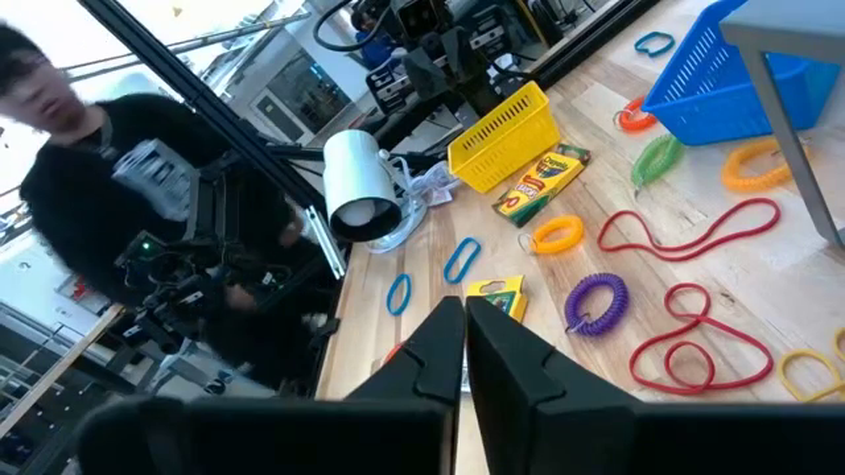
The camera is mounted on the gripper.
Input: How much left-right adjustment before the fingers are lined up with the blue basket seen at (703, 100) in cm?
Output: 20.1 centimetres right
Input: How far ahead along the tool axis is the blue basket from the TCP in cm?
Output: about 24.1 centimetres
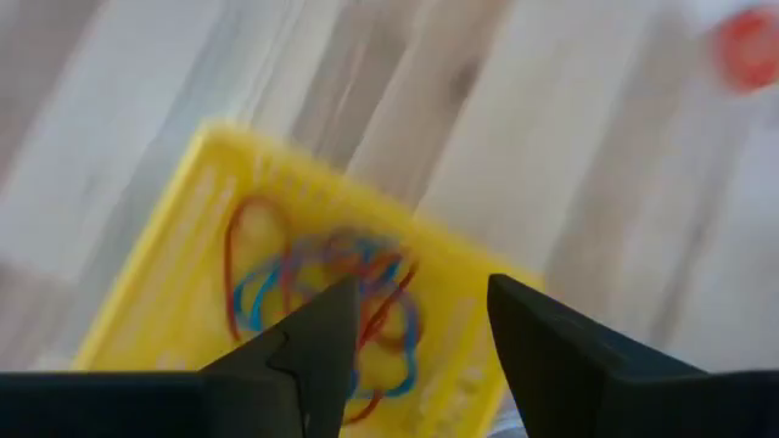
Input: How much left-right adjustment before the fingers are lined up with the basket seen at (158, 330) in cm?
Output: 10.9 centimetres left
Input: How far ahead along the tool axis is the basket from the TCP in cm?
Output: about 4.3 centimetres
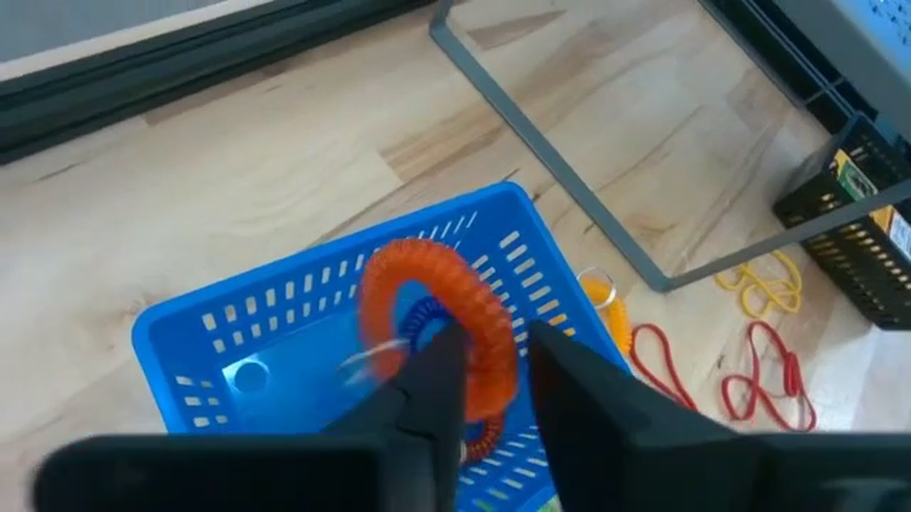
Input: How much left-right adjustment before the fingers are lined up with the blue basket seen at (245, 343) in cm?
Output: 9.6 centimetres left
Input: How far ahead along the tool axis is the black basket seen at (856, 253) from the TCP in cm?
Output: about 22.3 centimetres
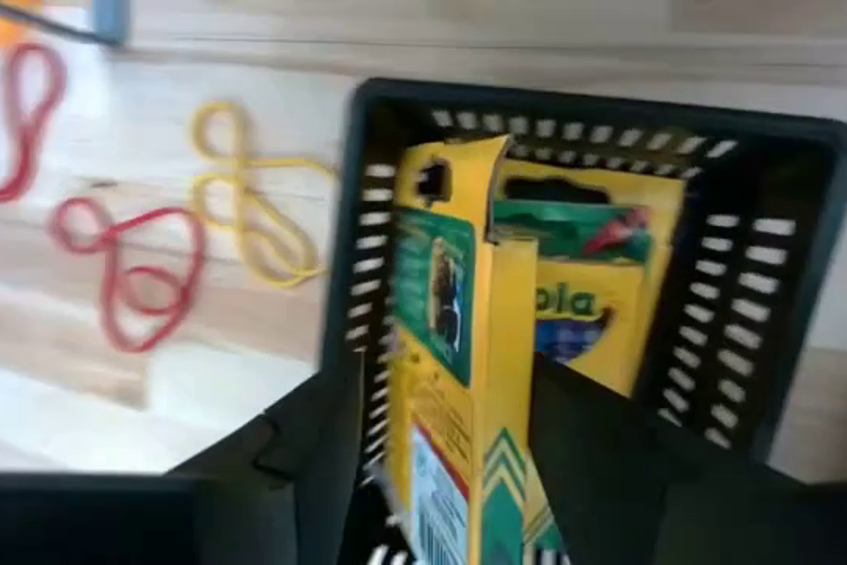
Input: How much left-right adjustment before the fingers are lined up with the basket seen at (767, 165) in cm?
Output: 8.0 centimetres right
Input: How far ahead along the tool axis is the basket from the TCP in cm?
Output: about 3.0 centimetres
